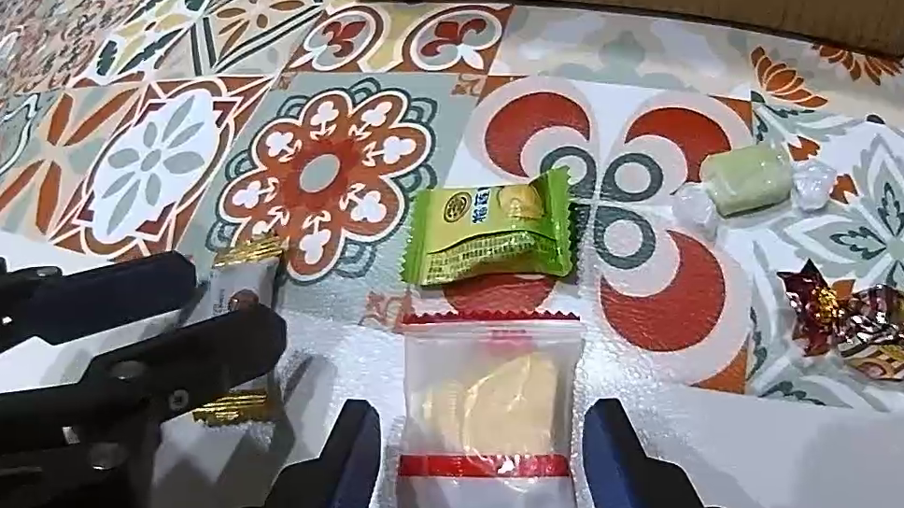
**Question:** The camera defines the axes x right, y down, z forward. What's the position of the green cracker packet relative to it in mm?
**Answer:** (5, -8, 147)

